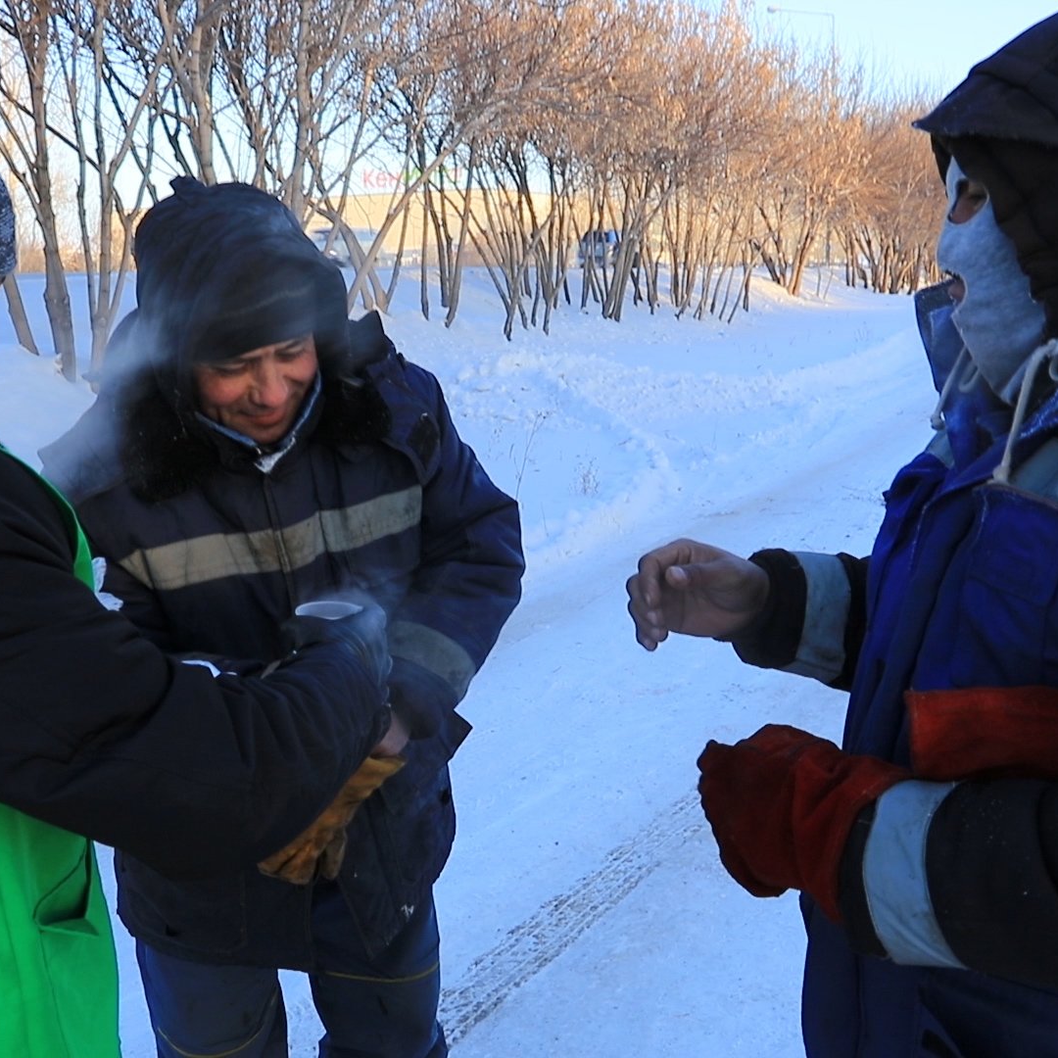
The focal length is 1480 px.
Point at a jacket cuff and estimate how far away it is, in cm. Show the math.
Location: (895, 878)
Edge pixels: (895, 961), (897, 784)
Size in the image = √((897 − 895)² + (961 − 784)²) = 177 px
Physical size ≈ 12.8 cm
Distance from the camera = focal length × physical size / size in the image = 1480 × 12.8 / 177 = 107.0 cm
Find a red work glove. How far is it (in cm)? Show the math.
Location: (787, 808)
Edge pixels: (707, 819), (907, 776)
Size in the image = √((907 − 707)² + (819 − 776)²) = 205 px
Physical size ≈ 15.9 cm
Distance from the camera = focal length × physical size / size in the image = 1480 × 15.9 / 205 = 114.8 cm
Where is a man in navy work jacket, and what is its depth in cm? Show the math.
Location: (253, 539)
Edge pixels: (245, 185), (343, 1051)
Size in the image = √((343 − 245)² + (1051 − 185)²) = 872 px
Physical size ≈ 98.1 cm
Distance from the camera = focal length × physical size / size in the image = 1480 × 98.1 / 872 = 166.5 cm
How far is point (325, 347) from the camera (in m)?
1.697
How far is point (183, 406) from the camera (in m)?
1.636
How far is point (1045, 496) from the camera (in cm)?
107.4
